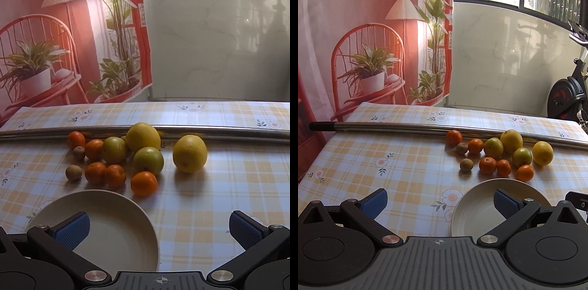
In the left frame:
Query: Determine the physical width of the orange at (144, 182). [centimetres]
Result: 3.9
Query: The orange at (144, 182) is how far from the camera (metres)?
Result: 0.300
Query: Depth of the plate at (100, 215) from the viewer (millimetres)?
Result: 290
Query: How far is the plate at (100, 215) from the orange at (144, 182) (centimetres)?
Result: 7.7
